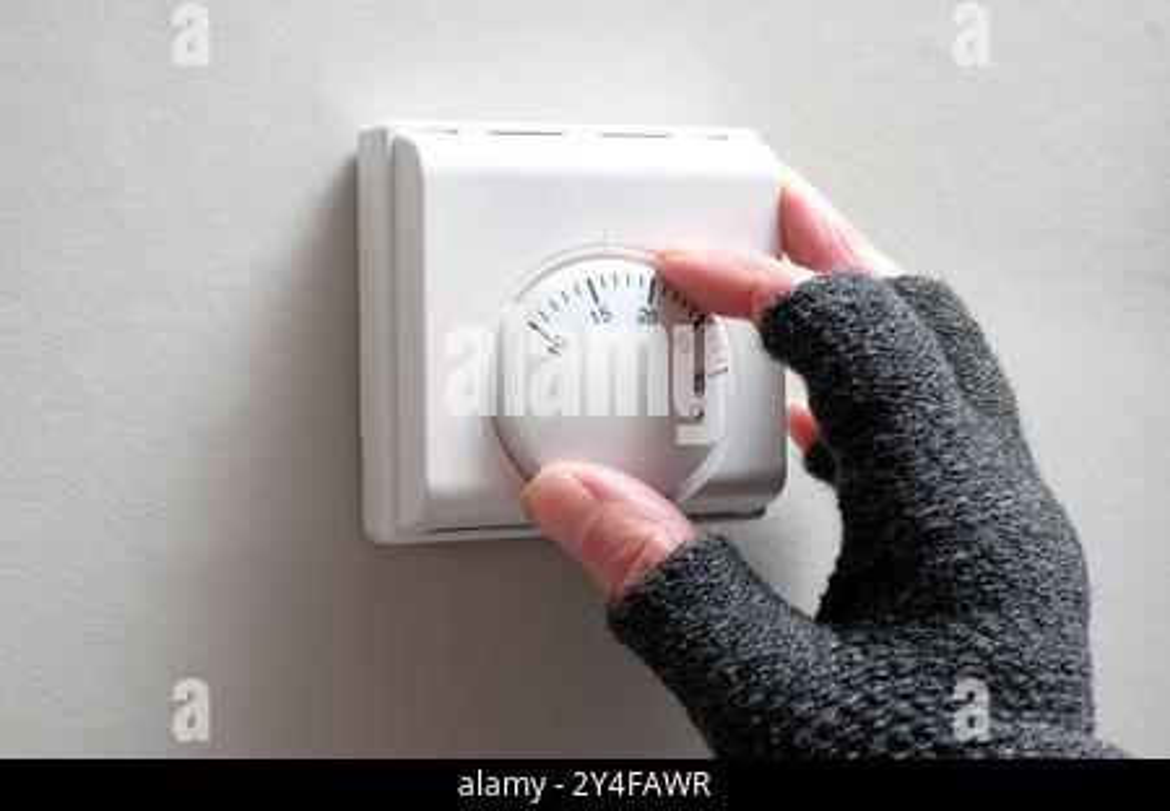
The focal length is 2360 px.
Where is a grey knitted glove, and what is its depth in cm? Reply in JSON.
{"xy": [900, 560], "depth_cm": 46.3}
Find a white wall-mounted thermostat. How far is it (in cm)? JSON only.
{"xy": [557, 321], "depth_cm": 47.3}
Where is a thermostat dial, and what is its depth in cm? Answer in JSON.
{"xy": [612, 373], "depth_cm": 47.4}
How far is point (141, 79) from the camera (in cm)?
47.1
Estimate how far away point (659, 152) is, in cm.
48.5
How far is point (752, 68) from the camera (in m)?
0.516
